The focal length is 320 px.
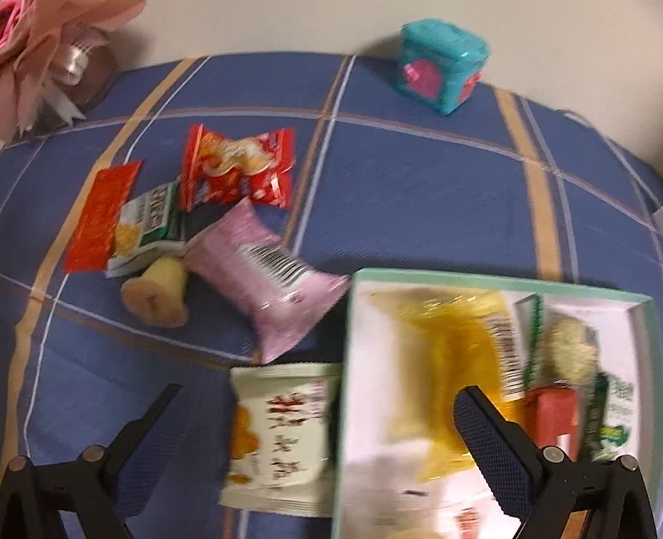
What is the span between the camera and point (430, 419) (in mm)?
167

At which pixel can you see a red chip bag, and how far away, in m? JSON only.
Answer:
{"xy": [238, 169], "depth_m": 0.211}

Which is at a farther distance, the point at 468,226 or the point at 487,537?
the point at 468,226

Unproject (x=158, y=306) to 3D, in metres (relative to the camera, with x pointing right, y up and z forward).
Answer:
(-0.107, -0.021, 0.174)

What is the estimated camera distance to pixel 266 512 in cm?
13.4

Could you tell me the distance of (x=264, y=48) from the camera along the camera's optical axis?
13.60 inches

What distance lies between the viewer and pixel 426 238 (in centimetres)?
22.1

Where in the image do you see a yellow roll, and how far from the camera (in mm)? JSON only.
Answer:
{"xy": [158, 294], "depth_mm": 169}

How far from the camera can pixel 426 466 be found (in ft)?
0.50

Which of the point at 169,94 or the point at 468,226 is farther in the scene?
the point at 169,94

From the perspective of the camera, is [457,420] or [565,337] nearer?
[457,420]

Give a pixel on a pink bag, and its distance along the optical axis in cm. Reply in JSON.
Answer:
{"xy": [266, 279], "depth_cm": 16.5}

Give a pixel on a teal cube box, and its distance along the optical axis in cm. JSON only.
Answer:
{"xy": [443, 66], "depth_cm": 24.2}

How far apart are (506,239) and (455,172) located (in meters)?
0.07

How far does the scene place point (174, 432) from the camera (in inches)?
3.21

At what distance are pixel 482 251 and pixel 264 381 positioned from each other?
17.7 cm

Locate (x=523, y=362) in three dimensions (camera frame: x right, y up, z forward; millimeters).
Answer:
(131, -60, 179)

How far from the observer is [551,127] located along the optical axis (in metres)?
0.31

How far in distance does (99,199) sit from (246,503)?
27.4 centimetres

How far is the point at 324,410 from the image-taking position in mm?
157

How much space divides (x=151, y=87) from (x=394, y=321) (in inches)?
16.34

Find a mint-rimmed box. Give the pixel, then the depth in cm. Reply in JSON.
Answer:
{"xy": [494, 282], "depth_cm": 18.1}

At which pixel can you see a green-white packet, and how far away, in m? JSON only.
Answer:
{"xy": [145, 228], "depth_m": 0.194}
